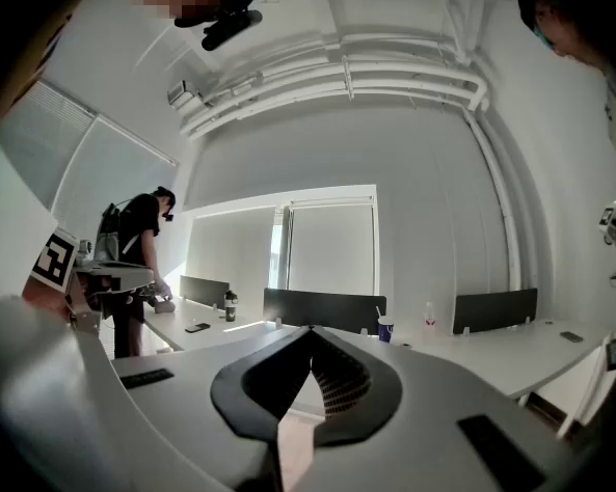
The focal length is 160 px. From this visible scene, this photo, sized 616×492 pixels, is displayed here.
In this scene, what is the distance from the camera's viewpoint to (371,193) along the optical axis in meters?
1.153

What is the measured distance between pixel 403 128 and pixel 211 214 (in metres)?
2.202

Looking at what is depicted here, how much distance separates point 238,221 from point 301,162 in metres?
0.851

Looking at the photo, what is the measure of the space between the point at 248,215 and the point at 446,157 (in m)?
1.858

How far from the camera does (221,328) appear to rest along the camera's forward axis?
81.1cm

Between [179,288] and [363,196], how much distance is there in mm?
2047

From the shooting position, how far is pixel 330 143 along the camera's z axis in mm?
1244

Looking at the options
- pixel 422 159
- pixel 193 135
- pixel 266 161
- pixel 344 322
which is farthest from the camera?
pixel 193 135

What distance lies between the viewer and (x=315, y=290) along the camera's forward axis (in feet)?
3.994

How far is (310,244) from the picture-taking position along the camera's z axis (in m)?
1.304

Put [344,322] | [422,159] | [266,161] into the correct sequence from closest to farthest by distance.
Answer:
[344,322]
[422,159]
[266,161]

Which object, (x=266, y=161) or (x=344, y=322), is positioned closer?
(x=344, y=322)

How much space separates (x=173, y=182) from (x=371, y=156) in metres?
2.249

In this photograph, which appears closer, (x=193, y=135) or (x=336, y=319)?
(x=336, y=319)

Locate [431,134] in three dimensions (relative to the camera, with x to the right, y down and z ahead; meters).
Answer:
(1.082, -0.994, 0.989)

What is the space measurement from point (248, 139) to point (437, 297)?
7.723 feet

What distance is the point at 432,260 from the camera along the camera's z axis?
33.27 inches

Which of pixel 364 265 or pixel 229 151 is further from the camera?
pixel 229 151

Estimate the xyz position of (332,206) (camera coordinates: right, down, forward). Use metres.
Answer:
(0.212, -0.342, 1.306)

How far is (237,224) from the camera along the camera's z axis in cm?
152.6

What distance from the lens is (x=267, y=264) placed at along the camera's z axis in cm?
132.6

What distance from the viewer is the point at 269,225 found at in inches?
55.05

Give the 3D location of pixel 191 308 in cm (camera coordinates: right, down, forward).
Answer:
(-98.5, 52.7, 110.6)
